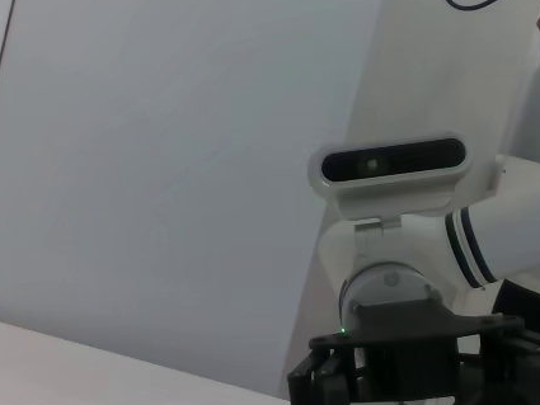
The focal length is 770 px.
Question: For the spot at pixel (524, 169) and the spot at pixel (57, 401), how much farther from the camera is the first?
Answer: Approximately 86.6 cm

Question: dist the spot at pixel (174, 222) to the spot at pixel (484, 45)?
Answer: Approximately 110.2 cm

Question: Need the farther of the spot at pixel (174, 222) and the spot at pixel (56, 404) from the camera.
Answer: The spot at pixel (174, 222)

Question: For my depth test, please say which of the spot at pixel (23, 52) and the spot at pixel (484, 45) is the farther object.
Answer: The spot at pixel (484, 45)

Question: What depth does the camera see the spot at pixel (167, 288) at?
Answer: Approximately 87.4 cm

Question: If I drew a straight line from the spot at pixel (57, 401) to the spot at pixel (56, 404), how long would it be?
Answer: Approximately 0.4 cm

